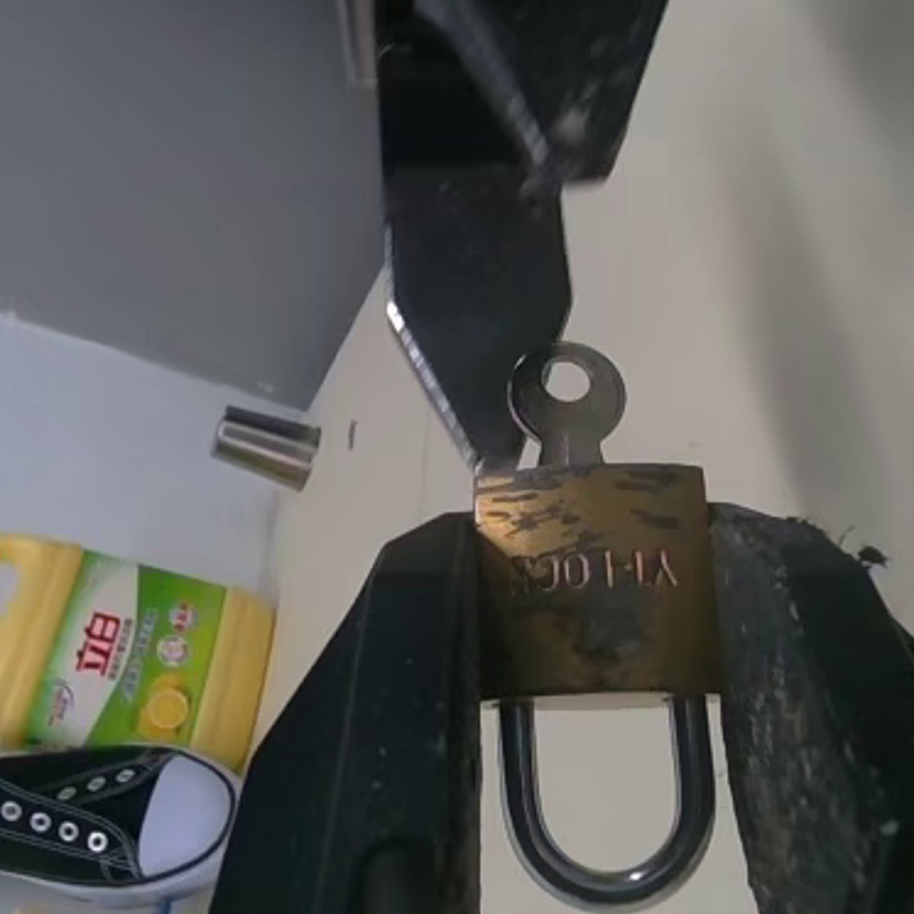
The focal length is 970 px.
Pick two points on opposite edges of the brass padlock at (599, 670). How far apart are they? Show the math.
Real span ≈ 6.3 cm
Edges: (590, 348), (607, 904)
Span in pixels = √((607 − 590)² + (904 − 348)²) = 556 px
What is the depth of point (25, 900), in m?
0.518
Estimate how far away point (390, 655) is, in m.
0.071
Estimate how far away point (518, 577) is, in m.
0.092
